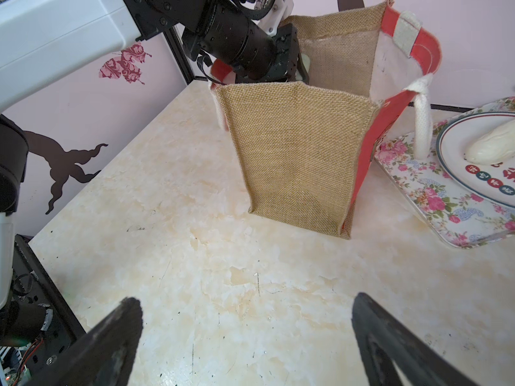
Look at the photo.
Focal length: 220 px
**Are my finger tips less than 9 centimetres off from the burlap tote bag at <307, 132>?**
No.

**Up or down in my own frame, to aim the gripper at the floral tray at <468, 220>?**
down

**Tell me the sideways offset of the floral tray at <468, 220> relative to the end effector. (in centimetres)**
34.0 to the right

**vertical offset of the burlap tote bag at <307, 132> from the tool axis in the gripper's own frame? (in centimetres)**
2.5 up

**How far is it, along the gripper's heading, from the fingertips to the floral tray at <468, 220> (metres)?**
0.216

